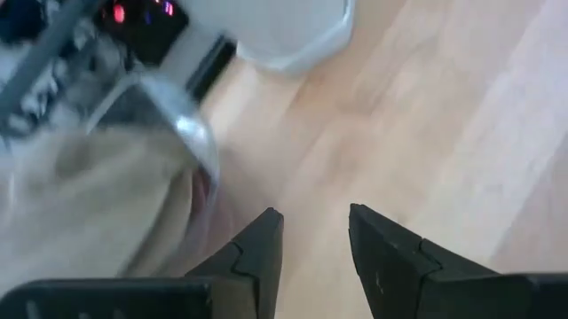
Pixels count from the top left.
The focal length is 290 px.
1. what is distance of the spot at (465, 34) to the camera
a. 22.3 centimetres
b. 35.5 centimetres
a.
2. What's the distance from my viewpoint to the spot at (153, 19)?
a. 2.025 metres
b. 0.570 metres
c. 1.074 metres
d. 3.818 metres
a.
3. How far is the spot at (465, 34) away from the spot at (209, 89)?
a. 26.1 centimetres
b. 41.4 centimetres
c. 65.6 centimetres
a.
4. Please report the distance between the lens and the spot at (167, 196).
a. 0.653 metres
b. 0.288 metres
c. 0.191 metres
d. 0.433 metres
c.
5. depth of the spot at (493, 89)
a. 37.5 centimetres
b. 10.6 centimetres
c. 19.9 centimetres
c.
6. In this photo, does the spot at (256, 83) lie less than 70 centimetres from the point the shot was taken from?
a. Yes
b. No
a.
